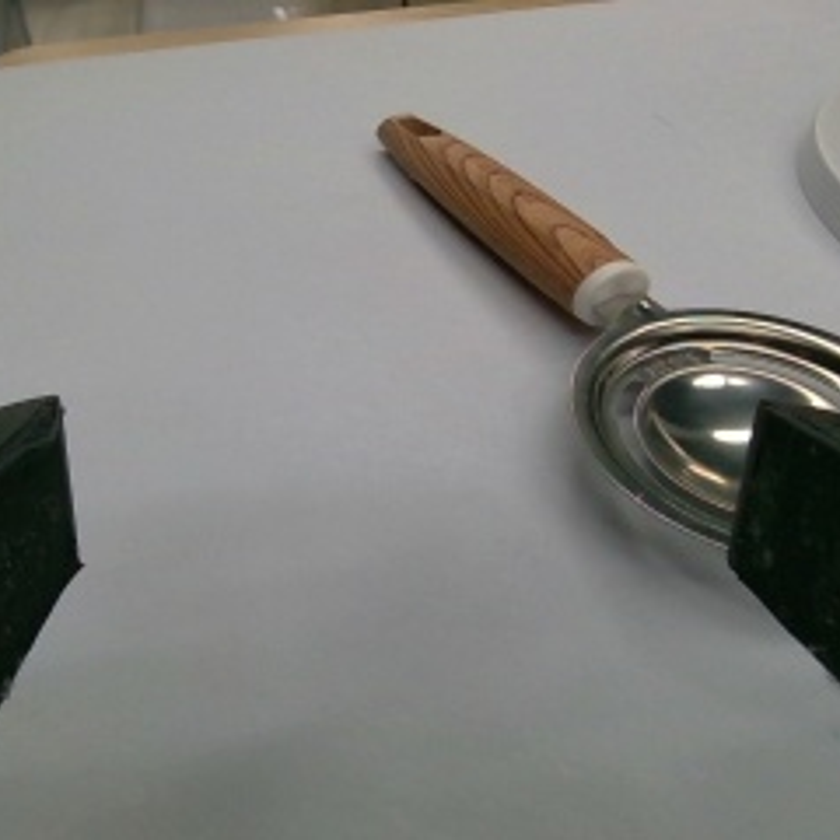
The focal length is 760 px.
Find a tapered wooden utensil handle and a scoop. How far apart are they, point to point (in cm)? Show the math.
Tapered wooden utensil handle: pixel (530, 229), depth ≈ 19.7 cm
Scoop: pixel (677, 376), depth ≈ 16.1 cm
Gap in the image plane ≈ 4.6 cm
Depth gap = 19.7 - 16.1 = 3.6 cm
Distance = sqrt(gap in the image plane^2 + depth gap^2) = sqrt(4.6^2 + 3.6^2) = 5.8 cm
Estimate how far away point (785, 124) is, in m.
0.274
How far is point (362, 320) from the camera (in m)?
0.202
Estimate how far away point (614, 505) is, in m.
0.155
